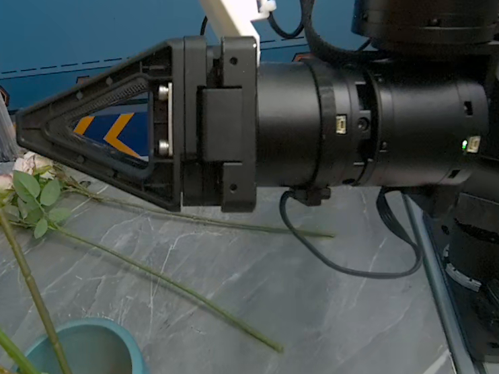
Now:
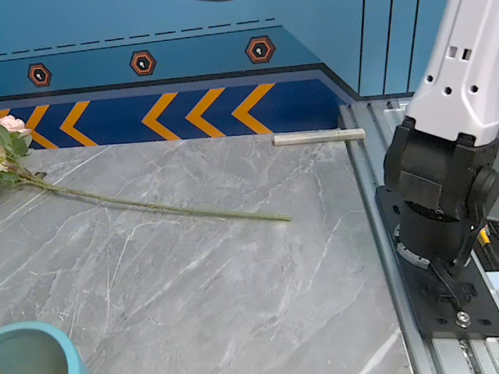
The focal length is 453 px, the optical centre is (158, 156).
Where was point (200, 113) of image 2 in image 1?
hidden
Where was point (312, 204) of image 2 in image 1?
[357, 221]
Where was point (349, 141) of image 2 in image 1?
hidden
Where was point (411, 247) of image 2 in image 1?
[461, 268]
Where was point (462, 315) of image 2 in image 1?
out of view
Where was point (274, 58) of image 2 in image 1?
hidden
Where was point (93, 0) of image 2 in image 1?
[140, 16]
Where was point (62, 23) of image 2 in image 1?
[110, 37]
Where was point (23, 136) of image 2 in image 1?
hidden
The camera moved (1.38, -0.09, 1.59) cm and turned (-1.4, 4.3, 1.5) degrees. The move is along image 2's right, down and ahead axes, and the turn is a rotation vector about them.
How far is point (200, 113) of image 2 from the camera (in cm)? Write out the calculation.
In image 1: hidden, so can't triangulate
Depth by eye ~ 80.6 cm
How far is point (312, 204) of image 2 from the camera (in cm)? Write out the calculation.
In image 1: (357, 221)
Lens distortion: small
Corrected for the turn = (357, 221) rotated by (1.4, -4.3, -1.5) degrees = (319, 203)
Disparity in x = 319 - 312 = 7 px, too small to triangulate
Depth by eye ~ 57.6 cm
